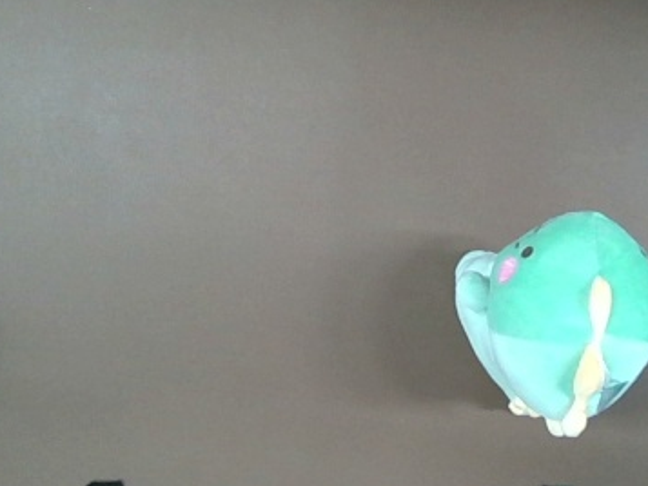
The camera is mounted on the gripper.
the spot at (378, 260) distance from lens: 56.6 centimetres
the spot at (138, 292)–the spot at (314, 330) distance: 14.7 centimetres
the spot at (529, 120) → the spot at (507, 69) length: 4.4 centimetres
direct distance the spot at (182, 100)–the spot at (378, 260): 20.4 centimetres
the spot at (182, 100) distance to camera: 57.9 centimetres
